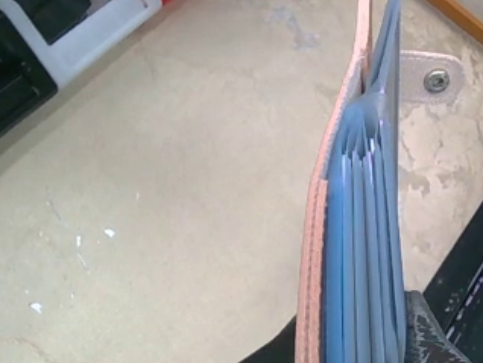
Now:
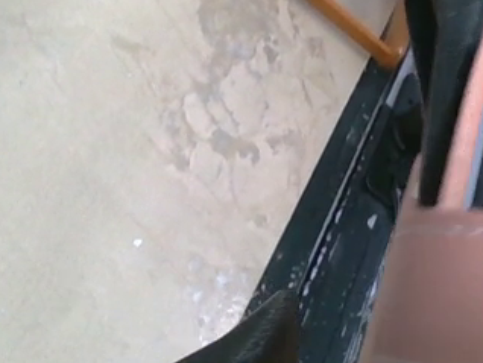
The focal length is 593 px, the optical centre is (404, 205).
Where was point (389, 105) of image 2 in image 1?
out of view
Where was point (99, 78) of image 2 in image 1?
[302, 118]
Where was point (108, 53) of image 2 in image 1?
[311, 98]
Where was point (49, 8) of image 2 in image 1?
[270, 62]
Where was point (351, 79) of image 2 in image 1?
out of view
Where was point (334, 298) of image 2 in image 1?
out of view
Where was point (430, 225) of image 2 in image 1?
moved
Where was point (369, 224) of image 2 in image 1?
out of view
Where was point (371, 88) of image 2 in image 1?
out of view
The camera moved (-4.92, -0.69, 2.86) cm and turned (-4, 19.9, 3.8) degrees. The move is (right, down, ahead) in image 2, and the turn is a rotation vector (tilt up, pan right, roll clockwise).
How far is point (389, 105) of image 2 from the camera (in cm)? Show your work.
Same point in image 1: out of view, so can't triangulate
Depth ≈ 68.9 cm
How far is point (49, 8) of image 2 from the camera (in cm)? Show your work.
Same point in image 1: (270, 62)
Lens distortion: too large to triangulate
Depth ≈ 45.2 cm
